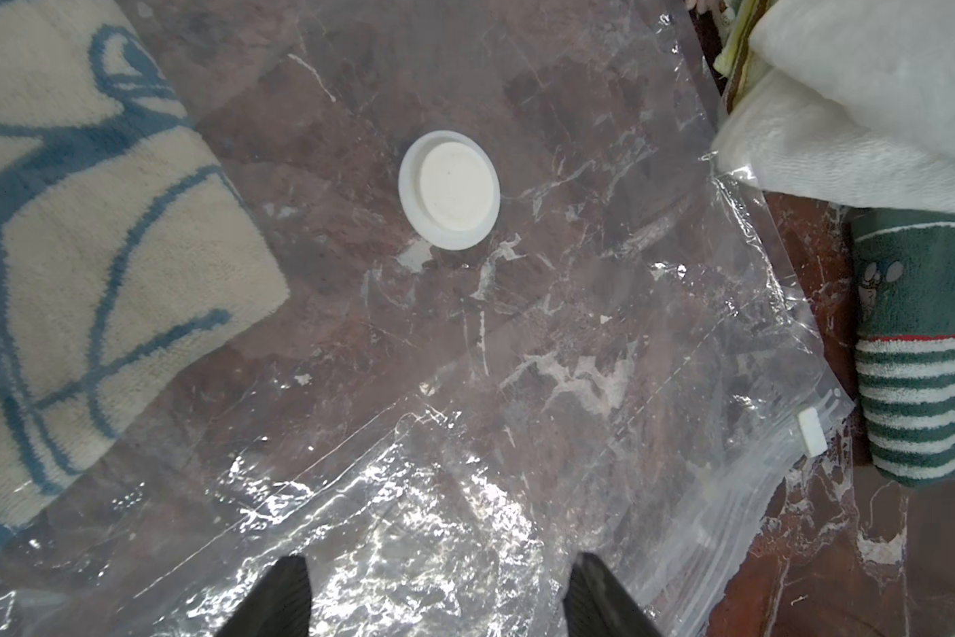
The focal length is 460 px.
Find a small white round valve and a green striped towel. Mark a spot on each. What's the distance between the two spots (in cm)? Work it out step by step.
Small white round valve: at (447, 170), depth ≈ 21.4 cm
Green striped towel: at (950, 272), depth ≈ 30.7 cm
Difference across the image ≈ 34.4 cm
Depth difference = 30.7 - 21.4 = 9.3 cm
Distance = sqrt(difference across the image^2 + depth difference^2) = sqrt(34.4^2 + 9.3^2) = 35.6 cm
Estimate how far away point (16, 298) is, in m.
0.138
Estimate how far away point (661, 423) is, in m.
0.276
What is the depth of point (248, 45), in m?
0.202
